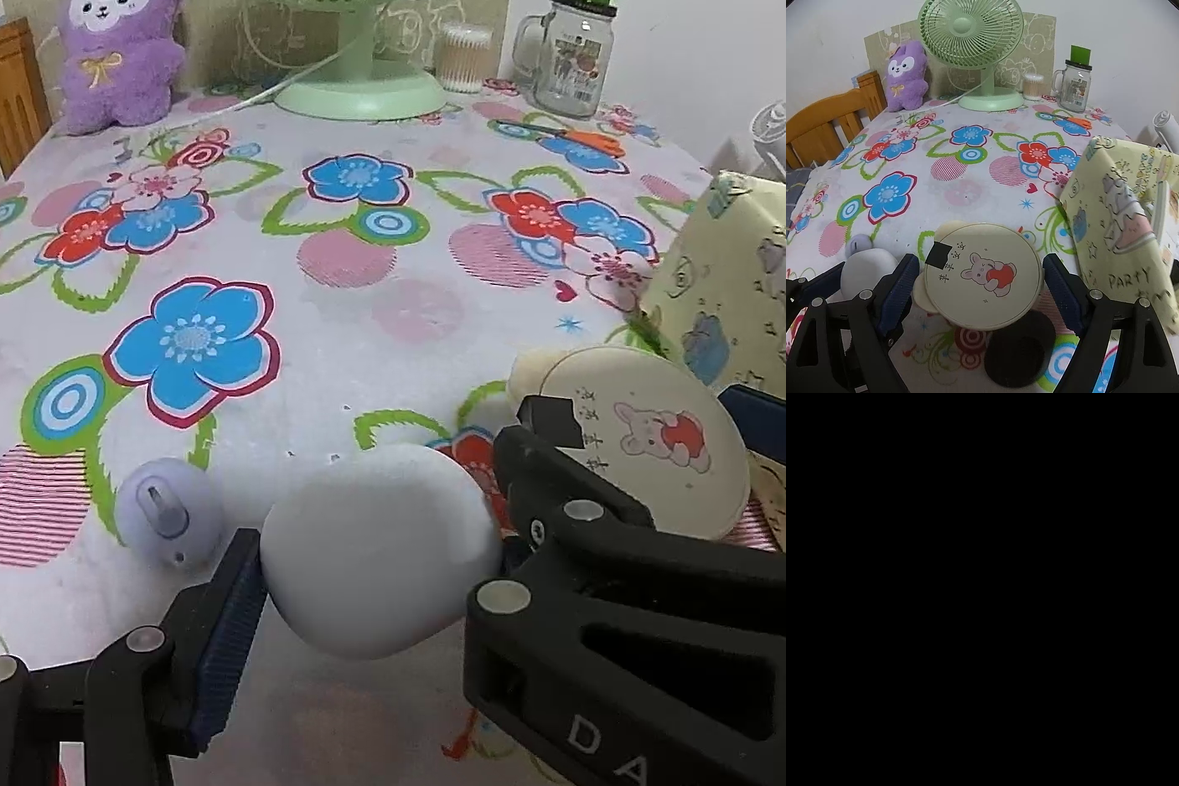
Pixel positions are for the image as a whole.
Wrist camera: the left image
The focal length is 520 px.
Query: Would a 2.1 cm slot accommodate the smooth white rounded case near (380, 552) widthwise?
Result: no
Query: Range to the smooth white rounded case near (380, 552), in cm?
Result: 10.3
